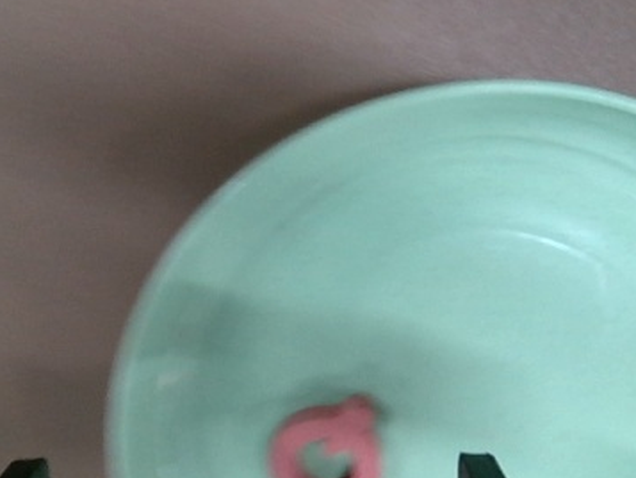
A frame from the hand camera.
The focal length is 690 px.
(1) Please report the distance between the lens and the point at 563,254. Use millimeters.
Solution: About 190 mm from the camera.
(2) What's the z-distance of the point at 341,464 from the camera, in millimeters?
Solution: Maybe 206 mm.
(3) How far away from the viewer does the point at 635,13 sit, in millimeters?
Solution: 180 mm or so.
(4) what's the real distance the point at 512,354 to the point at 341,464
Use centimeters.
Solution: ~6.0 cm
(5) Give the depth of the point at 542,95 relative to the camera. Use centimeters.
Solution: Somewhere near 16.6 cm.
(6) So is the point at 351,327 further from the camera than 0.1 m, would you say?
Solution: Yes
